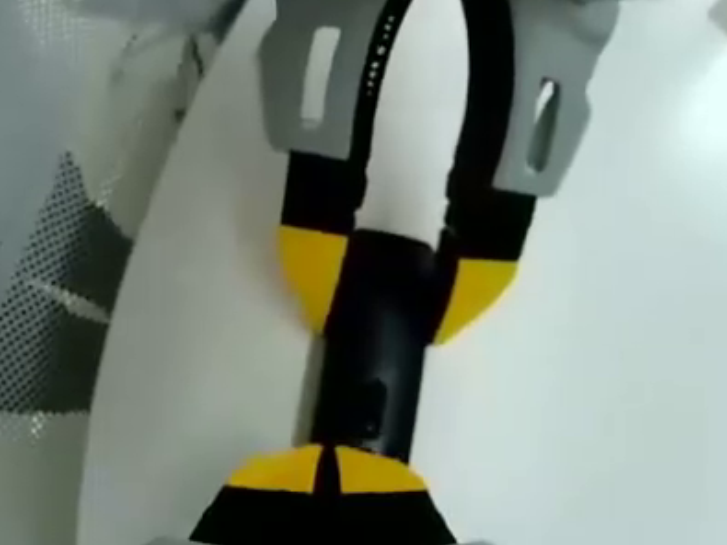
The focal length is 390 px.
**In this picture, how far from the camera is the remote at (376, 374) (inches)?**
I'd say 5.4 inches.

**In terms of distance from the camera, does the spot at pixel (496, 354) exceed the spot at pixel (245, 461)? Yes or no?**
yes

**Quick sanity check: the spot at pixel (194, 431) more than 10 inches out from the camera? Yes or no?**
no

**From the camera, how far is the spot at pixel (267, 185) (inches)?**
Maybe 6.4 inches.

